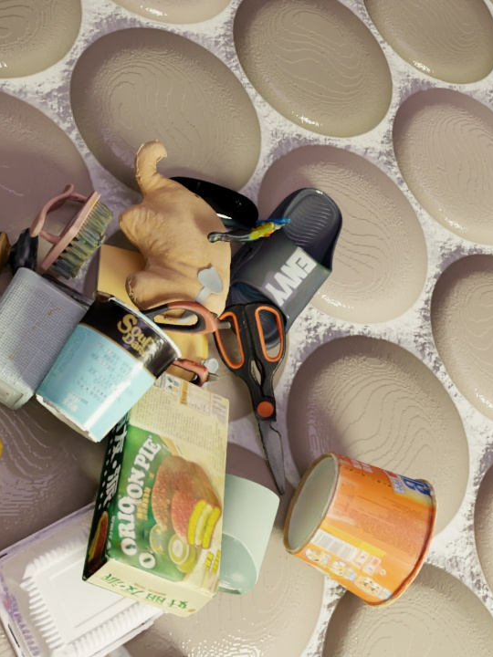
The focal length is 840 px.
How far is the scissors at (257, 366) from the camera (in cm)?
97.7
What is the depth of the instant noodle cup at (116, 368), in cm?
82.1
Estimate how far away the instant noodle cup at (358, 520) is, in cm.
91.2
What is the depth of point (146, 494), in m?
0.804
